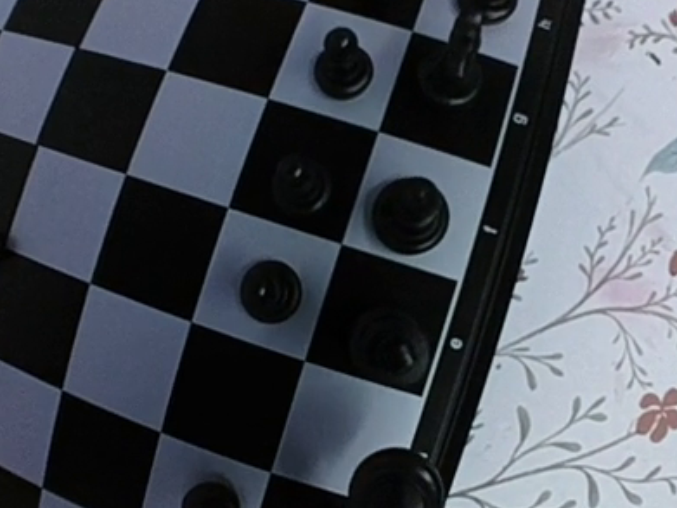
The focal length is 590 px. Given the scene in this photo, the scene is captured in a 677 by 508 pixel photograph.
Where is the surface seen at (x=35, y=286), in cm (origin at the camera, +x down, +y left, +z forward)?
(1.0, 8.7, 15.5)

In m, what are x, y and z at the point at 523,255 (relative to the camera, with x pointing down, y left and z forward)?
(0.001, -0.049, 0.152)

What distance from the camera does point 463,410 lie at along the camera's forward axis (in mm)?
148

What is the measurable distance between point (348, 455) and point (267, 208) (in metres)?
0.068

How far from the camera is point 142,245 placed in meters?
0.155

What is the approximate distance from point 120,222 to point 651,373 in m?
0.163

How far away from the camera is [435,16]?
15.7 centimetres

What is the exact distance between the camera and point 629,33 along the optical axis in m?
0.172

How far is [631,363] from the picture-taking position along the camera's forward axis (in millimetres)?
163

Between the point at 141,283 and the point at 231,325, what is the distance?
1.08 inches

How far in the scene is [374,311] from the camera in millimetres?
147

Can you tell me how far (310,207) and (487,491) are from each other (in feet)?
0.320

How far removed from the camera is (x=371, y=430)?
14.8 cm

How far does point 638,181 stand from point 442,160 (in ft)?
0.222

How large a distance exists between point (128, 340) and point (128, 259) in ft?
0.072

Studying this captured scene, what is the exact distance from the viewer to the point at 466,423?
148mm

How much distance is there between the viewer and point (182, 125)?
6.18 inches

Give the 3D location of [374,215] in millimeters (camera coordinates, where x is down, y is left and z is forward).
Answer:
(-10, -9, 149)
